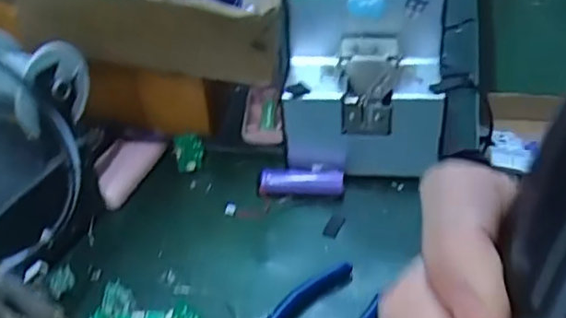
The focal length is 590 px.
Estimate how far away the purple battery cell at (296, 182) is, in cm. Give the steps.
Edges: (258, 182), (343, 182)
Actual size ≈ 6.9 cm
Size in pixels = 343 − 258 = 85 px
Depth = focal length × actual size / size in pixels = 590 × 6.9 / 85 = 47.9 cm
